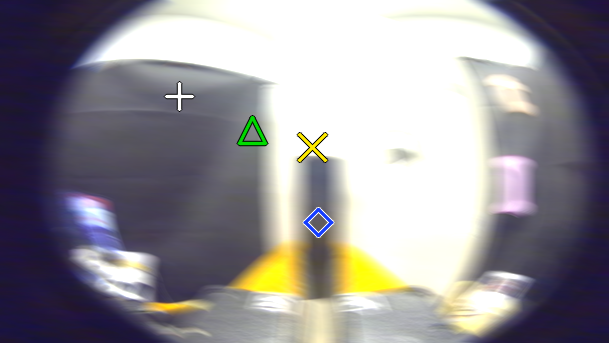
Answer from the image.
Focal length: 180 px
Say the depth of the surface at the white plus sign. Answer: It's 16.6 inches away.
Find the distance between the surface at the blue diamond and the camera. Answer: Depth: 5.2 inches.
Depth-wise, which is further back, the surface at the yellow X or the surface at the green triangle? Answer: The more distant is the surface at the green triangle.
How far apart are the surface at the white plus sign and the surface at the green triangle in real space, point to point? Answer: About 11.8 inches, straight-line.
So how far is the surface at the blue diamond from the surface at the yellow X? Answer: Approximately 3.5 inches.
